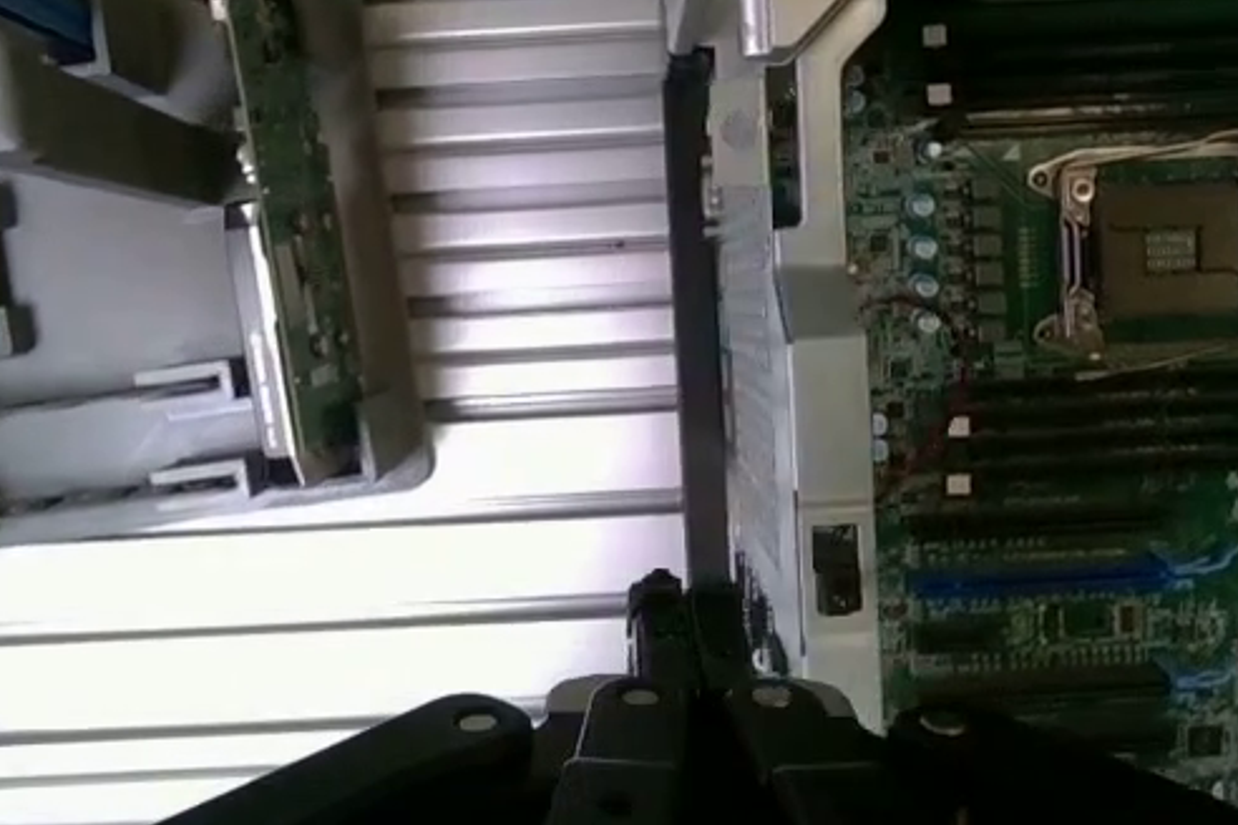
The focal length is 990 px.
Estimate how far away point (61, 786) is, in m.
0.383
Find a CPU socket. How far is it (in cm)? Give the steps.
Location: (1183, 250)
Opposite edges: (1168, 147), (1187, 344)
Apparent size = sqrt((1187 - 1168)^2 + (344 - 147)^2) = 198 px
Actual size ≈ 7.2 cm
Distance from the camera = focal length * actual size / apparent size = 990 * 7.2 / 198 = 36.0 cm
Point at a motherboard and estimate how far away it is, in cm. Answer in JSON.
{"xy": [1133, 212], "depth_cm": 35.4}
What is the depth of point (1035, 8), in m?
0.351
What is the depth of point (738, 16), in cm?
21.9
